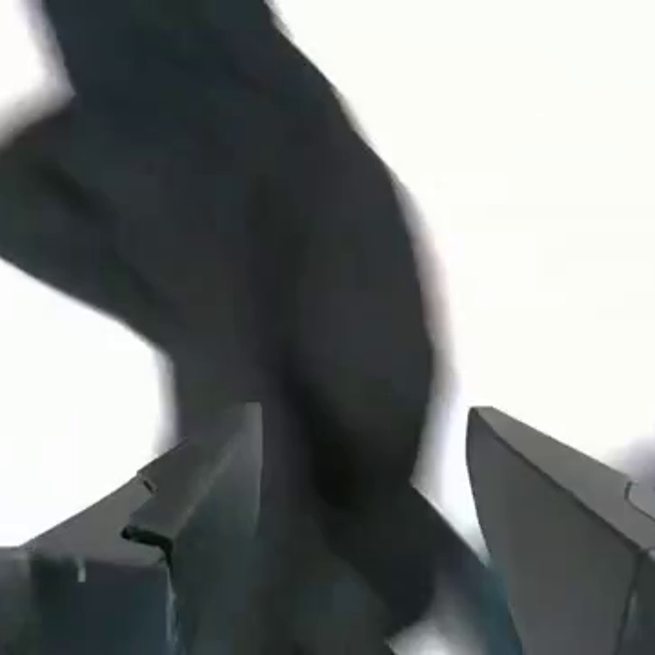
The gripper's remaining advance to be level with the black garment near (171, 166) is 27.8 cm.
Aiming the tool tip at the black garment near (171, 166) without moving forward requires 9.1 cm left and 2.3 cm up.
